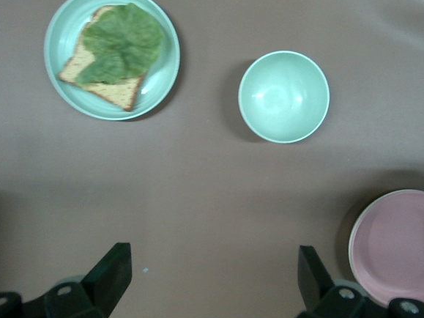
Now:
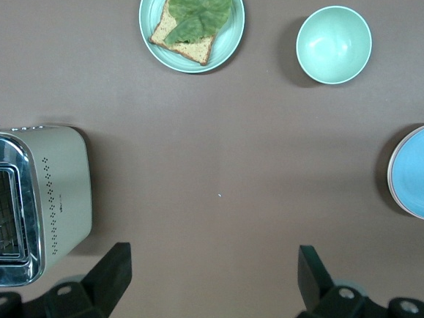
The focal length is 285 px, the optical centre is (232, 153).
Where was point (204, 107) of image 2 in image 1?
[128, 161]
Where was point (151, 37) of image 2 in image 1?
[60, 74]
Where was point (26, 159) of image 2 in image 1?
out of view
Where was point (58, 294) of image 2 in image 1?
on the gripper
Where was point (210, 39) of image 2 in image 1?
[136, 80]
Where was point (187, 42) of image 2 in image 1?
[106, 82]
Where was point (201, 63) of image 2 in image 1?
[125, 108]
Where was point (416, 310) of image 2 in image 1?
on the gripper
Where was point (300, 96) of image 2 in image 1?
[247, 152]
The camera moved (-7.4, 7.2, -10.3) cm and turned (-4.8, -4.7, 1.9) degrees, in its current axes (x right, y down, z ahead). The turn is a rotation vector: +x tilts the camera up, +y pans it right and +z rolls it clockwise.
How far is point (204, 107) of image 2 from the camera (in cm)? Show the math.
In image 1: (128, 161)
Lens distortion: small
With the camera's turn undone = (128, 161) rotated by (4.8, 4.7, -1.9) degrees = (154, 140)
Shift in x = 154 - 204 = -50 px
Pixels from centre = 154 - 232 = -78 px
Depth = (focal length · move right - pixels from centre · move ahead) / shift = (285 · (-7.4) - (-78) · (-10.3)) / (-50) = (-2109 - 803.4) / (-50) = -2912.4 / (-50) = 58.2 cm
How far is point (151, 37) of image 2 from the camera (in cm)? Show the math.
In image 1: (60, 74)
Lens distortion: small
With the camera's turn undone = (60, 74) rotated by (4.8, 4.7, -1.9) degrees = (84, 57)
Shift in x = 84 - 151 = -67 px
Pixels from centre = 84 - 232 = -148 px
Depth = (focal length · move right - pixels from centre · move ahead) / shift = (285 · (-7.4) - (-148) · (-10.3)) / (-67) = (-2109 - 1524.4) / (-67) = -3633.4 / (-67) = 54.2 cm
